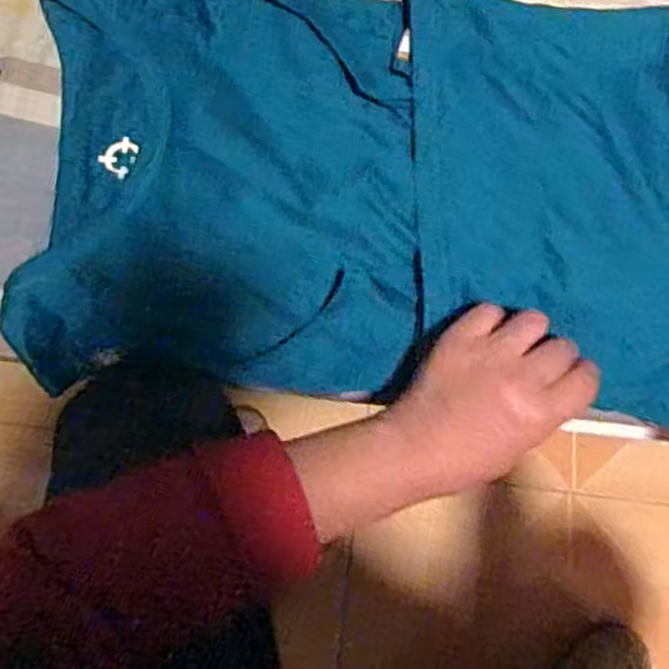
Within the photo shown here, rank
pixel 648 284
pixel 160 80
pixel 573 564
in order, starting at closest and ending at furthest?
pixel 648 284 → pixel 160 80 → pixel 573 564

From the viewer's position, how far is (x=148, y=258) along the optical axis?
472 mm

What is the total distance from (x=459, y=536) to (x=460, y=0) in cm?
61.9

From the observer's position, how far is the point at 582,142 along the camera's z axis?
17.37 inches

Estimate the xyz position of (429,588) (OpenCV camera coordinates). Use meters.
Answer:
(0.111, 0.280, 0.862)

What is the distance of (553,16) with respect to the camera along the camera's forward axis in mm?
441

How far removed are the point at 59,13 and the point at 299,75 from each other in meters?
0.173

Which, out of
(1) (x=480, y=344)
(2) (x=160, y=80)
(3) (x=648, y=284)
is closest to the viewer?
(1) (x=480, y=344)

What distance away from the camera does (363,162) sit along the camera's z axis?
0.459 meters

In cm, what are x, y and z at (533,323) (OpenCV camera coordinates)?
(11.5, -0.8, 40.1)

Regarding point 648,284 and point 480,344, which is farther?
point 648,284

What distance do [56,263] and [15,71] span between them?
0.144 meters

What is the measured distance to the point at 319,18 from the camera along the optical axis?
0.476 meters

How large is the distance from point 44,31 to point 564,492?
0.725 meters

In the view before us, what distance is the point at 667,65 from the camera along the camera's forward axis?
0.449m

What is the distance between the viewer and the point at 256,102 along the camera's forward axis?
0.476m

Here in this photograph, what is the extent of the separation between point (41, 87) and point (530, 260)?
35.3 centimetres

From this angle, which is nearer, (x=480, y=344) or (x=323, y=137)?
(x=480, y=344)

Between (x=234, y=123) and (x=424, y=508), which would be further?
(x=424, y=508)

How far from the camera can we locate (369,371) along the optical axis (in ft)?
1.520

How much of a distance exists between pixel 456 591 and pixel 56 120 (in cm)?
67.5

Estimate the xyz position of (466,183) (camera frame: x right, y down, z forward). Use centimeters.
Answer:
(8.8, -10.0, 45.0)

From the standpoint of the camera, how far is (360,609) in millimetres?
854
